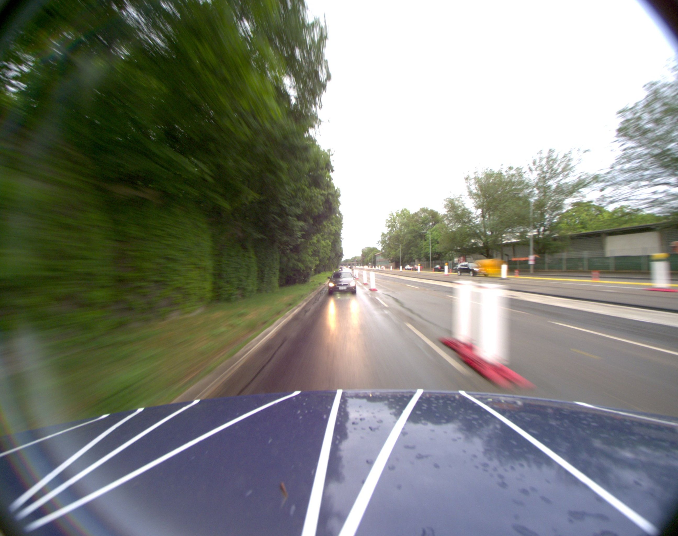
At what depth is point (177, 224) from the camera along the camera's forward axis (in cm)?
752

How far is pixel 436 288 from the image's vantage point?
17.9 metres

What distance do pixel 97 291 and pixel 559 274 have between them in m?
37.9

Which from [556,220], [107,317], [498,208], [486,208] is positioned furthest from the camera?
[486,208]

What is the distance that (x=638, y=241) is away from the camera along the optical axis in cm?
3036

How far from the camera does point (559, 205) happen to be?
28.8 meters

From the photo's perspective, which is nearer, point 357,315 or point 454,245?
point 357,315

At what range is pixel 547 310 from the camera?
8878 mm

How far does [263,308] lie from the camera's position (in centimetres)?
883

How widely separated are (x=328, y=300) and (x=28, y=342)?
1013cm

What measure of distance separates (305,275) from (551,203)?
2920cm

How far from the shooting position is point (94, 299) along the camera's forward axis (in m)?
4.82

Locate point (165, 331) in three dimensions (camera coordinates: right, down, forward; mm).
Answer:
(-4557, 1587, 6212)

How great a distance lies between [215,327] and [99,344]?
223cm

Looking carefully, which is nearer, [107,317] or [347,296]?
[107,317]

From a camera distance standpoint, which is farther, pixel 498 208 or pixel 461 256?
pixel 461 256

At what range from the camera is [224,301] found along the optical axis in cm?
1154

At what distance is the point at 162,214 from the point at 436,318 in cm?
914

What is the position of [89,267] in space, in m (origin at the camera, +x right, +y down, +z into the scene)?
(-4.97, -0.07, 4.72)

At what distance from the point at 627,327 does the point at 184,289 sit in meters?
12.7

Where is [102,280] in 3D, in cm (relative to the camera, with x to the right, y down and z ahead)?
(-511, 22, 511)

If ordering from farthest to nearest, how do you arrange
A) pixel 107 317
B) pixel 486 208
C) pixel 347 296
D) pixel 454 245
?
pixel 454 245 > pixel 486 208 > pixel 347 296 > pixel 107 317

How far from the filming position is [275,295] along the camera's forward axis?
1436cm
